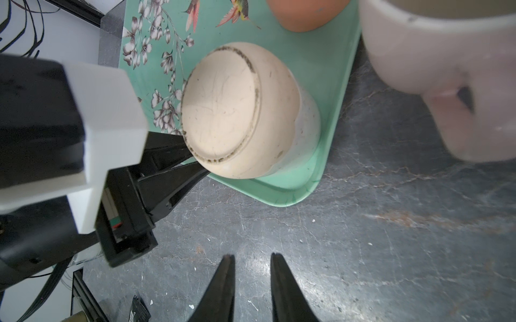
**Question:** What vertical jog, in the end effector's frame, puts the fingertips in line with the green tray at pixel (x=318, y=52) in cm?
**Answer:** up by 9.7 centimeters

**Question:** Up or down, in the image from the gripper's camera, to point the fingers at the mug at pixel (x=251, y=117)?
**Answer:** up

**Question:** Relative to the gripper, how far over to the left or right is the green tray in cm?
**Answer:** right by 6.0 centimeters

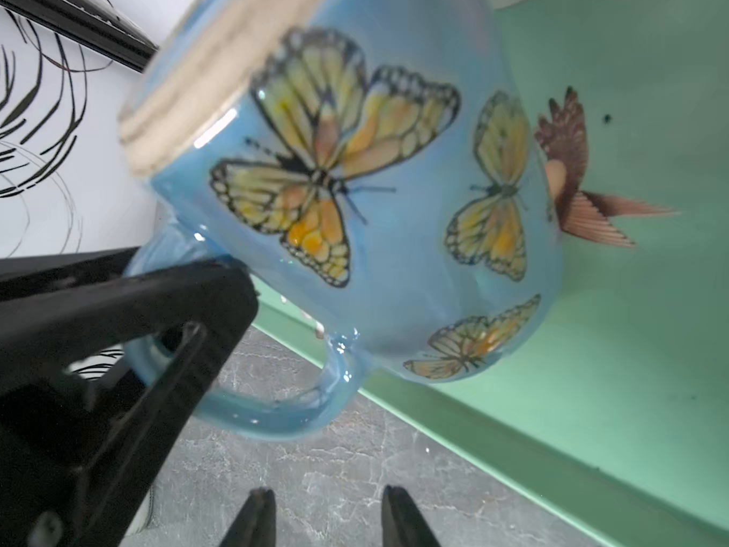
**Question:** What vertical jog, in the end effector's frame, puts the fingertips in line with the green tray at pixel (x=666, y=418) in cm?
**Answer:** up by 0.6 centimeters

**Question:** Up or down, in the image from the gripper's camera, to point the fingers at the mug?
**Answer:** up

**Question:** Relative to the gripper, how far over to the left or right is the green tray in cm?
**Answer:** right by 10.6 centimeters

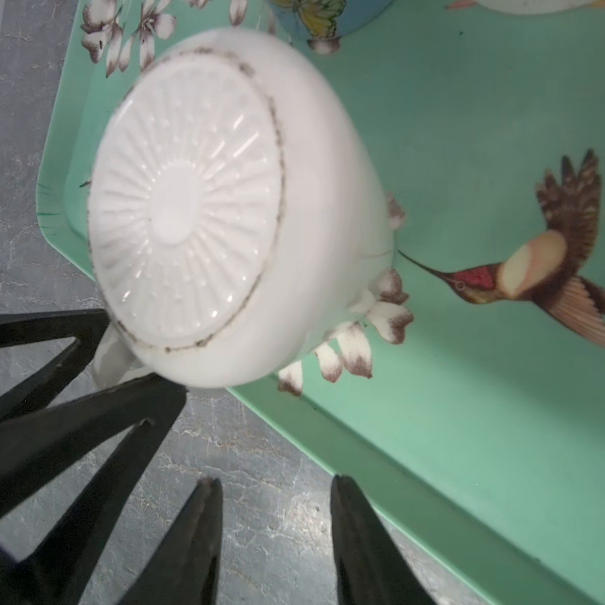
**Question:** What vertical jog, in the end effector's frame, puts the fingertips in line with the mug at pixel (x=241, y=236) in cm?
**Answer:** up by 6.6 centimeters

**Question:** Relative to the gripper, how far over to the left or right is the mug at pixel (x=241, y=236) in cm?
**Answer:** left by 0.9 centimeters

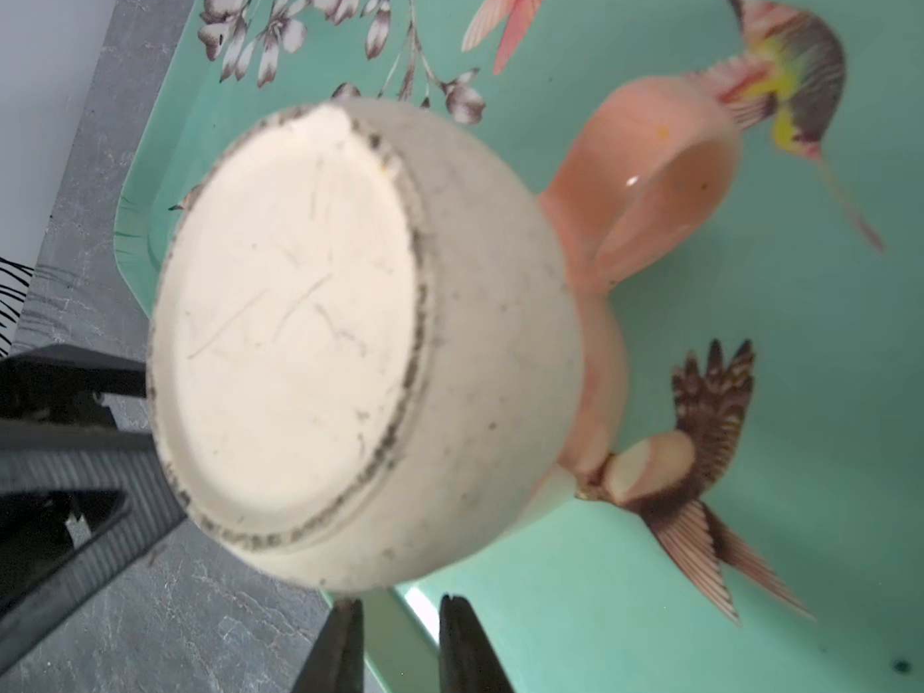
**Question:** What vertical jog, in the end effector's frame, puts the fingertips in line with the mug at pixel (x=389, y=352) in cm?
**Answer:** up by 6.6 centimeters

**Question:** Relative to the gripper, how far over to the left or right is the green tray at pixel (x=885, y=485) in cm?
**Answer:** right by 10.5 centimeters

